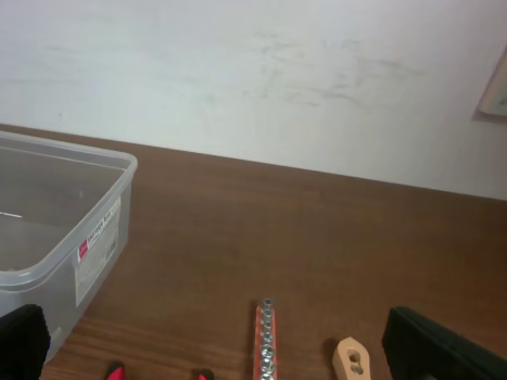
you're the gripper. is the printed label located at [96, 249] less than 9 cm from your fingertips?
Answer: No
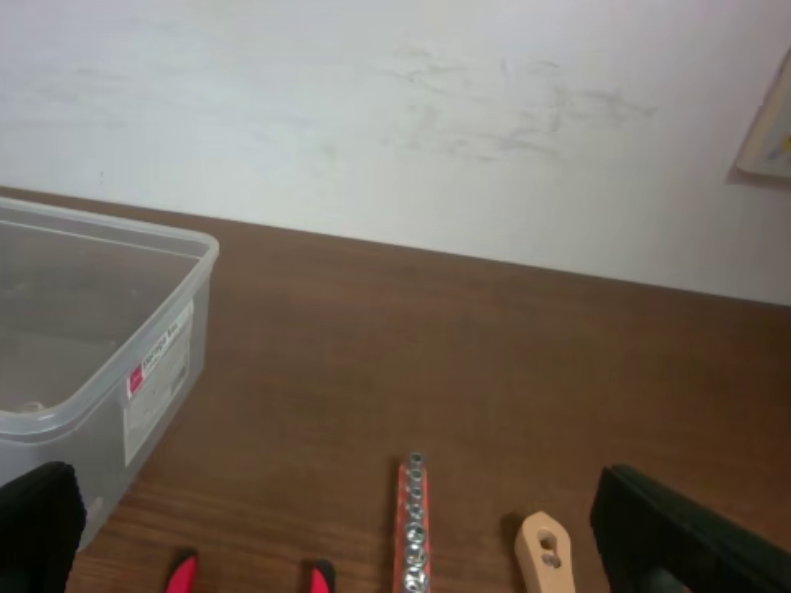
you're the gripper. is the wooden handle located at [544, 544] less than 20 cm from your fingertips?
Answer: No
